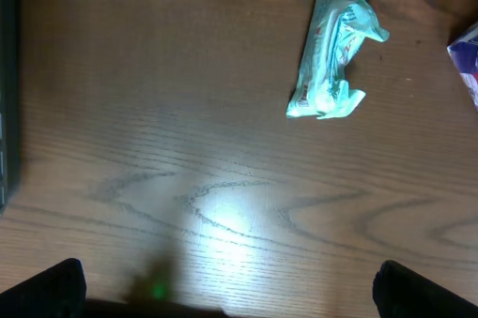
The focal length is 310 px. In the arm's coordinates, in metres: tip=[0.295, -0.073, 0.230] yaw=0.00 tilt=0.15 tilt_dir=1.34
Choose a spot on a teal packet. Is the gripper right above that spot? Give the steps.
Teal packet: pixel (345, 23)
Going straight down, the gripper lands at: (219, 131)
Offset right in the picture ≈ 0.102 m
Offset up in the picture ≈ 0.100 m
Picture right, in the arm's axes = (cos(yaw), sin(yaw)) = (cos(0.00), sin(0.00)) = (1.000, 0.000)
Picture up, in the arm's axes = (-sin(yaw), cos(yaw)) = (0.000, 1.000)
Move = offset right * picture right + offset up * picture up = 0.102 * (1.000, 0.000) + 0.100 * (0.000, 1.000) = (0.102, 0.100) m
New position = tip + move = (0.295, -0.073) + (0.102, 0.100) = (0.397, 0.027) m
Distance to move = sqrt(0.102^2 + 0.100^2) = 0.143 m
Lined up (within 0.02 m)? 0.143 >= 0.02, so no
